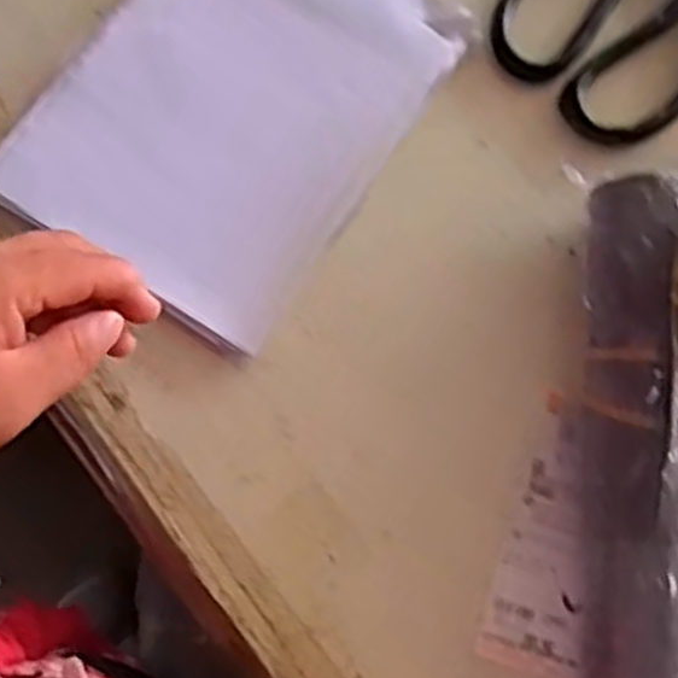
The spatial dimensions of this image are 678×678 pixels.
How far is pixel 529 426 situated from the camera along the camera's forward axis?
18.52 inches

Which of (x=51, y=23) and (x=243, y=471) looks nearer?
(x=243, y=471)

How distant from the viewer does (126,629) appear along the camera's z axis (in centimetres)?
113.9

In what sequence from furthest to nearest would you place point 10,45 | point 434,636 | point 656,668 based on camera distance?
point 10,45, point 434,636, point 656,668

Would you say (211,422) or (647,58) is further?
(647,58)

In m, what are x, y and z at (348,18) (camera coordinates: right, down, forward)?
(0.004, -0.162, 0.503)

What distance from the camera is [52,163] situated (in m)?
0.474

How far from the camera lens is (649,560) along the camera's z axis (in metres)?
0.413

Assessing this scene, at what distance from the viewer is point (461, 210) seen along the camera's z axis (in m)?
0.494

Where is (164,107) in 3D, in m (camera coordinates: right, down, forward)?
(-0.088, -0.116, 0.490)

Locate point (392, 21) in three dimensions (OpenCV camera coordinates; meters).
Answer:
(0.026, -0.161, 0.504)

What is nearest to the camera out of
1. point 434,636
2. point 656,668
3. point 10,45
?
point 656,668

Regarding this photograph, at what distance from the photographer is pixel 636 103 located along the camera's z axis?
19.99 inches

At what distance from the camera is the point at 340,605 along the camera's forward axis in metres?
0.441

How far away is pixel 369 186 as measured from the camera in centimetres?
48.7

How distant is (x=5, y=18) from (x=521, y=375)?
318mm

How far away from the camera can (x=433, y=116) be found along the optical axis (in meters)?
0.501

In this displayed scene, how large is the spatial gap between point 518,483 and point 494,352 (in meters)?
0.064

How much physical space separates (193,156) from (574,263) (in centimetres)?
19.9

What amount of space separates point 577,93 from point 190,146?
198 millimetres

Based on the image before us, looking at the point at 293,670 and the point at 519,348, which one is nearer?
the point at 293,670

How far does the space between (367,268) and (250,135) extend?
0.093 meters

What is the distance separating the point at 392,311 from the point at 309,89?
12.2cm
